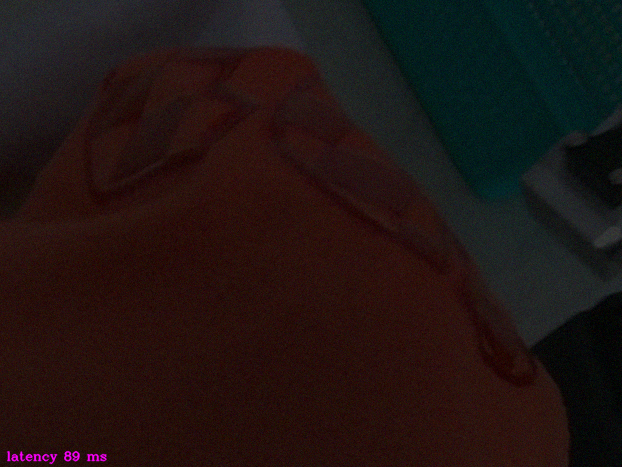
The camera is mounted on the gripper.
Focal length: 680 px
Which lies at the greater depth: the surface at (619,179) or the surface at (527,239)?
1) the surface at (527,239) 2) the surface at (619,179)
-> 1)
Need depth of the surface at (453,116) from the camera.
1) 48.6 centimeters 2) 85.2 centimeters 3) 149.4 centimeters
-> 1)
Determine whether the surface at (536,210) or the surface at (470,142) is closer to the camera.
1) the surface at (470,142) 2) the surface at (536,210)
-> 2)
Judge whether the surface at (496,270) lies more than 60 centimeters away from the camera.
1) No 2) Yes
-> 1)
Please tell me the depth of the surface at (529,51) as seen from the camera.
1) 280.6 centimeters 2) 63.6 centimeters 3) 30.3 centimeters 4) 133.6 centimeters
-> 2)
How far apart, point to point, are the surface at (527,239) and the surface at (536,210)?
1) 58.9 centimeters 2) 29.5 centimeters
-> 2)
